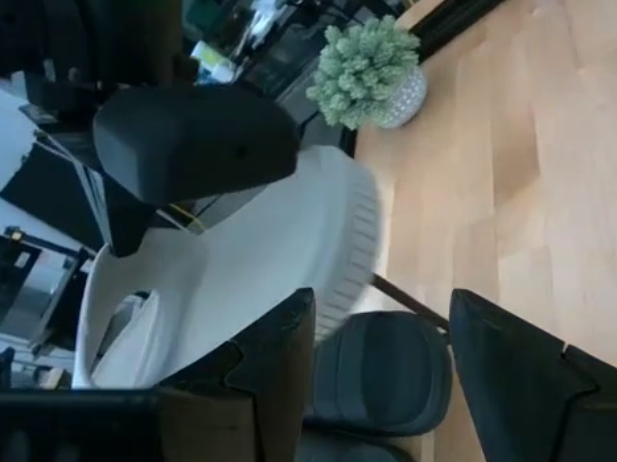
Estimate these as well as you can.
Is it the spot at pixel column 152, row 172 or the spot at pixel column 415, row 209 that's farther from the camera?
the spot at pixel column 415, row 209
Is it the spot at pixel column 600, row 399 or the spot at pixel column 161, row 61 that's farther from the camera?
the spot at pixel column 161, row 61
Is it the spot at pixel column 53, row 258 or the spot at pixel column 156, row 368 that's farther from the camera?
the spot at pixel column 53, row 258
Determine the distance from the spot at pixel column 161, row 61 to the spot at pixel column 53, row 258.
3.609m
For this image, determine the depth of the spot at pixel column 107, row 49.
0.173m
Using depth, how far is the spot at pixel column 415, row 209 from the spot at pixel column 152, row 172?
0.406m
